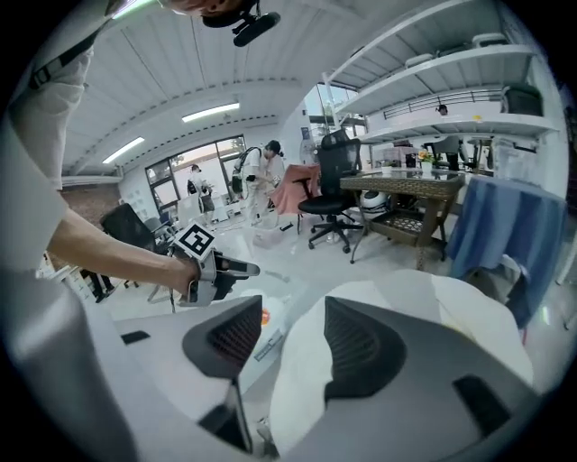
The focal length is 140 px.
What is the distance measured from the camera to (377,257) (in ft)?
3.345

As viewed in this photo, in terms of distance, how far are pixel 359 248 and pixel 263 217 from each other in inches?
55.95

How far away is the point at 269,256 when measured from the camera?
1.432 metres

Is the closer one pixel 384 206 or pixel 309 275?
pixel 309 275

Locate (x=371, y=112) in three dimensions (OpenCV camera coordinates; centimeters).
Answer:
(105.4, -155.2, 130.5)

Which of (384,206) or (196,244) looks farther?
(384,206)

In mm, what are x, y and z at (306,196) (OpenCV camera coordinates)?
(167, -375, 1501)

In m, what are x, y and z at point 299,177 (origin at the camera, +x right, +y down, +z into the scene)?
(0.086, -0.594, 1.487)

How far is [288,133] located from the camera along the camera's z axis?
4056 mm

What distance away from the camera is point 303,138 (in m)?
4.277

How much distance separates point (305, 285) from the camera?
0.569 m

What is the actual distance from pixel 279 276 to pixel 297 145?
473.3 cm

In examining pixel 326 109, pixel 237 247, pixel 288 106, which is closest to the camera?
pixel 237 247

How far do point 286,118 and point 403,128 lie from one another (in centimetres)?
411.7

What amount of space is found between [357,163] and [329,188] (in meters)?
0.404

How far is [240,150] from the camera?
13.134 ft

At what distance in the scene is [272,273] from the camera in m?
0.745

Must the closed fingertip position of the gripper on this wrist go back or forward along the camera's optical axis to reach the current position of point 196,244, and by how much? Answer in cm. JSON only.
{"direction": "forward", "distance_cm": 12.0}

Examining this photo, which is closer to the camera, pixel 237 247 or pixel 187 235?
pixel 187 235

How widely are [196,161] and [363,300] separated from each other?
16.953 ft

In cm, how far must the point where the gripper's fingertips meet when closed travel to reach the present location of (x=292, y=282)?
58.6

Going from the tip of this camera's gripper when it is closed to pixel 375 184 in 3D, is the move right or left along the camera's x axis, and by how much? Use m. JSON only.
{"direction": "right", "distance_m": 0.414}

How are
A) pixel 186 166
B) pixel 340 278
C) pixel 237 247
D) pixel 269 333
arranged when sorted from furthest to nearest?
pixel 186 166
pixel 237 247
pixel 340 278
pixel 269 333

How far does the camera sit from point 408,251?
0.959 m

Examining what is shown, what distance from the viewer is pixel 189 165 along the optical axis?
11.437 feet

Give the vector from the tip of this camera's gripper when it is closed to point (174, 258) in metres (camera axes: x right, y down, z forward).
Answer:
(-0.221, 0.003, 0.105)

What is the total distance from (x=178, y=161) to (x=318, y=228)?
4.756 m
